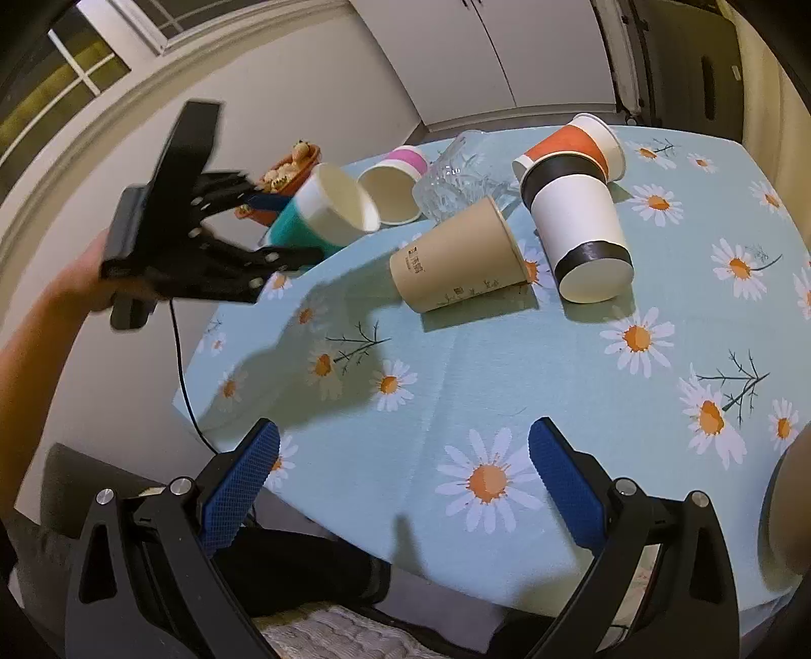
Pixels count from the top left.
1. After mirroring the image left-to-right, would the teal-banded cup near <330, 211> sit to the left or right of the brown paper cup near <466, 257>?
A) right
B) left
A) right
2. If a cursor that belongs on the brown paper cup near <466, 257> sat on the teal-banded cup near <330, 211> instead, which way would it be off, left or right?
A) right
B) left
B) left
